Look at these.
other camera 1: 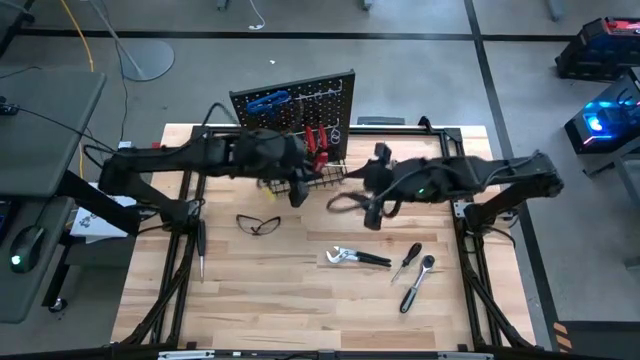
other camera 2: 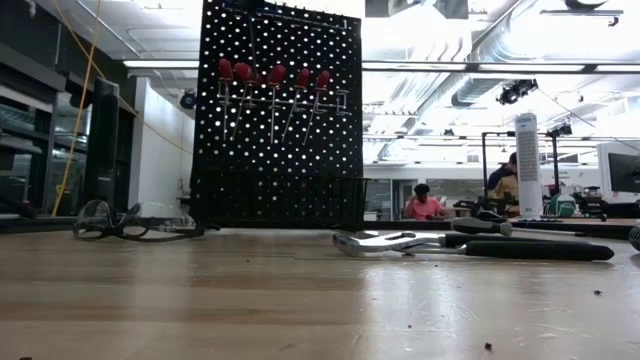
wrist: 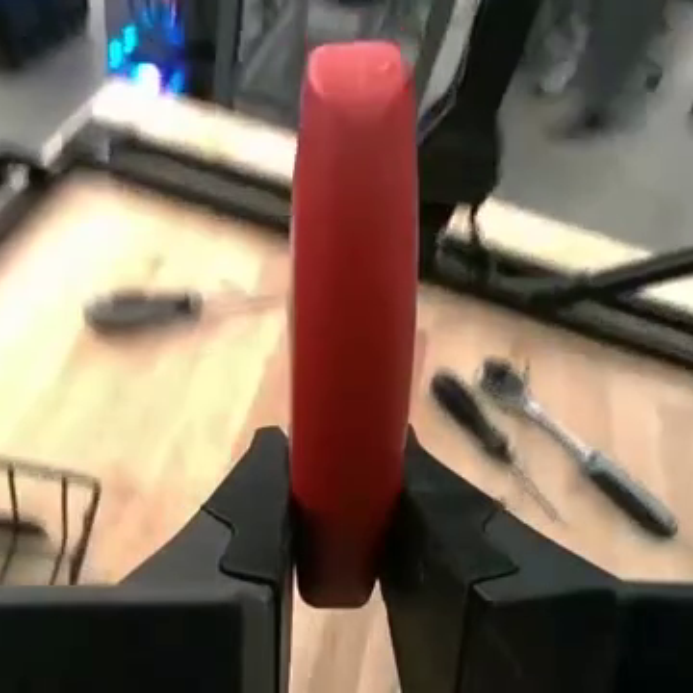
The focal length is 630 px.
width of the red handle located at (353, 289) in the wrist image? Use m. 0.014 m
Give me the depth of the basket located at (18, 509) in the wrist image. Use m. 0.428 m
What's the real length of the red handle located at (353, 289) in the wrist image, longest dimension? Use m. 0.071 m
